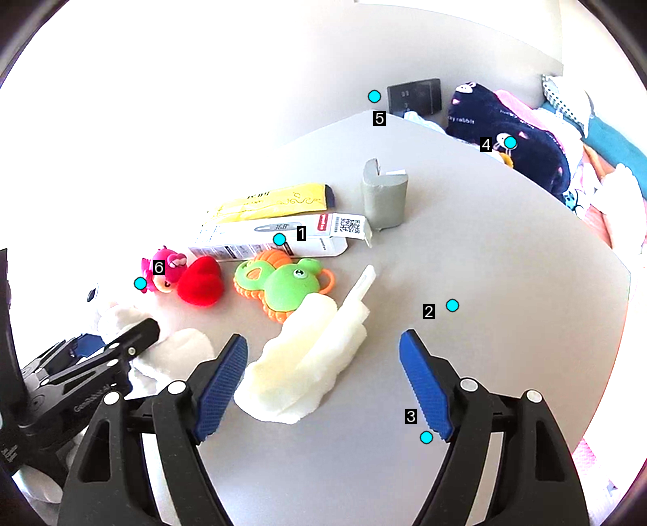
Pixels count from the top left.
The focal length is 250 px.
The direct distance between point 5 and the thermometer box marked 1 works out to 36.6 centimetres.
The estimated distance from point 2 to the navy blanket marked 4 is 39.9 centimetres.
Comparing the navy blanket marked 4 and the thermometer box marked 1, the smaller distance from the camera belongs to the thermometer box.
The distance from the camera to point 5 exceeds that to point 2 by 20.7 centimetres.
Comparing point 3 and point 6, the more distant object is point 6.
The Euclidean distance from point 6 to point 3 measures 27.8 centimetres.
